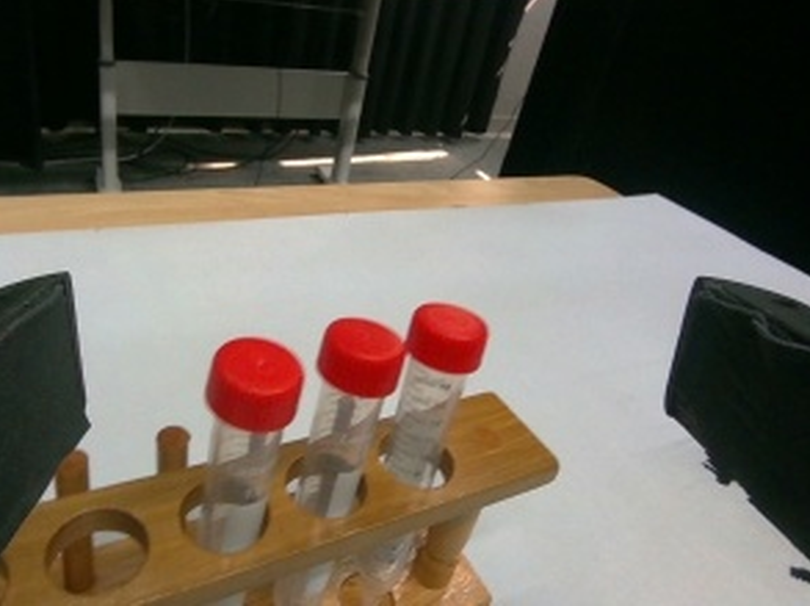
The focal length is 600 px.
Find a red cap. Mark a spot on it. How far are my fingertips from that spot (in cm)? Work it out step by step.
Where the fingertips would meet: at (369, 315), depth ≈ 11.4 cm
Red cap: at (255, 377), depth ≈ 12.8 cm
Forward = object depth − fingertip depth = 12.8 − 11.4 = 1.4 cm
Right of the fingertips ≈ -2.3 cm
Down from the fingertips ≈ 1.4 cm
Distance = √(forward² + right² + down²) = √(1.4² + (-2.3)² + 1.4²) = 3.0 cm
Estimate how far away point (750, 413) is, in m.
0.073
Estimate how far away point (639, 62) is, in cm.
126.9
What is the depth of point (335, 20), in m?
2.174
